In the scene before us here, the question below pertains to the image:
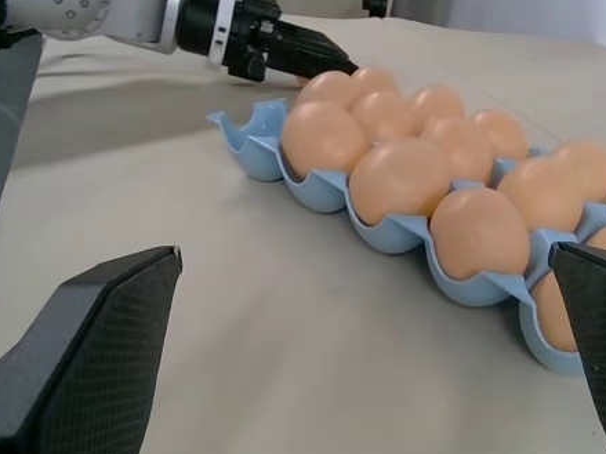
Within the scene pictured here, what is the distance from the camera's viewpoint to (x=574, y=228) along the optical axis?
0.828 ft

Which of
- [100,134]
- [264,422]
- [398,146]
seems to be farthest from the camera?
[100,134]

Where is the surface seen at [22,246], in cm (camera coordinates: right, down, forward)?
(-12.2, 0.8, 24.5)

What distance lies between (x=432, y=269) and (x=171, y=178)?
0.520 ft

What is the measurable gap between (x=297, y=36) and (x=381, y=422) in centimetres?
31.3

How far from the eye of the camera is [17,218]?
260 millimetres

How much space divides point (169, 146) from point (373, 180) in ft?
0.506

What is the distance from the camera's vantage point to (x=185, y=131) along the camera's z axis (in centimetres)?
36.2

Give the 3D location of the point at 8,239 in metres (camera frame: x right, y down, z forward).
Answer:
(-0.128, 0.005, 0.246)

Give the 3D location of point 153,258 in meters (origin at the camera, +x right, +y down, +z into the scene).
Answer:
(-0.024, 0.005, 0.090)

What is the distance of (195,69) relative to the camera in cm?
47.0

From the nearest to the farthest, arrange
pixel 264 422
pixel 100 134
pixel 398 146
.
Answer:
pixel 264 422 → pixel 398 146 → pixel 100 134

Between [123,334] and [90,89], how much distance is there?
1.198 feet

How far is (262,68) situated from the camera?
411 millimetres

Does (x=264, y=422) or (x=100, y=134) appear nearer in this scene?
(x=264, y=422)

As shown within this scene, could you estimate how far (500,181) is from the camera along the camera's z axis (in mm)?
257

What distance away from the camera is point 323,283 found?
24.7 centimetres

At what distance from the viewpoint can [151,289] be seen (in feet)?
0.287

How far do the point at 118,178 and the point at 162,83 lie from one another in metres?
0.156

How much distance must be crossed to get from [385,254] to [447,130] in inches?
2.77

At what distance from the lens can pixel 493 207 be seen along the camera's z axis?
216 millimetres

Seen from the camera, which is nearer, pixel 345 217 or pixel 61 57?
pixel 345 217

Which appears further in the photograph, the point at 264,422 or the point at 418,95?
the point at 418,95
